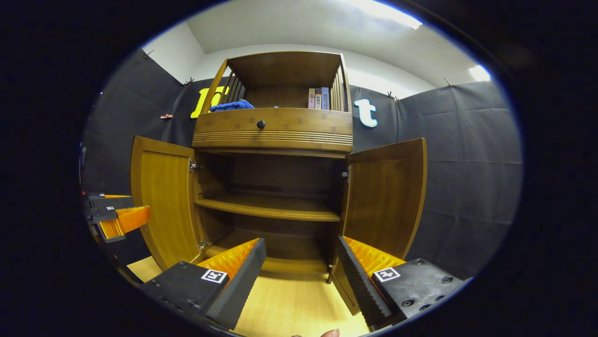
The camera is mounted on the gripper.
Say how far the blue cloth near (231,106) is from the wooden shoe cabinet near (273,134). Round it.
~23cm

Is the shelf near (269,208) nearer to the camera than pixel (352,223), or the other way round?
pixel (352,223)

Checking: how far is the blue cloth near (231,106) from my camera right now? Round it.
I'd estimate 48cm.

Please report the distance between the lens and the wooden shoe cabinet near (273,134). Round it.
That's 45cm.

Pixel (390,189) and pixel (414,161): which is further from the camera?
I think pixel (390,189).

